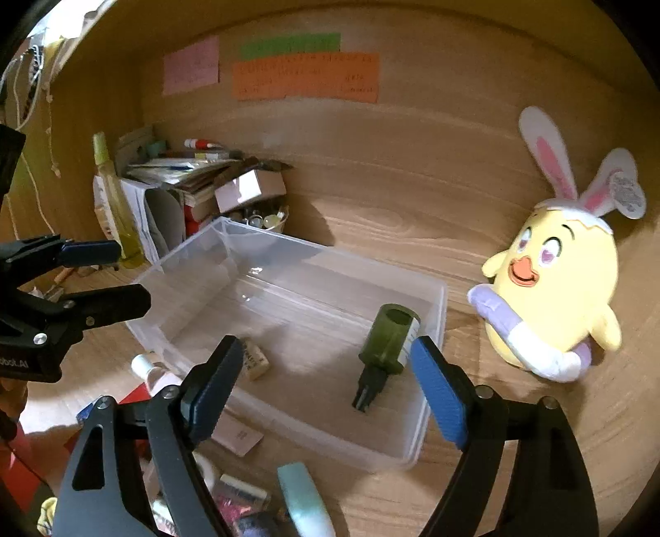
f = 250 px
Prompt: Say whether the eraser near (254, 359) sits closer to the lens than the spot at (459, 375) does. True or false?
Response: False

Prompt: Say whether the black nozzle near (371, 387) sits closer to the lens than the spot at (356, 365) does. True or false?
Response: True

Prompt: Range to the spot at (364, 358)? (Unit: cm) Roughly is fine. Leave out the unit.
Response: 21

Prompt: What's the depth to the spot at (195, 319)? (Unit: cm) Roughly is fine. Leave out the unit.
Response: 26

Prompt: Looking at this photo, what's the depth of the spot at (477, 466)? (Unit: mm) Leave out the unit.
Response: 41

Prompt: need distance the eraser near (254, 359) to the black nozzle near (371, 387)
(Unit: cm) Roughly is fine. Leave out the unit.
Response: 10

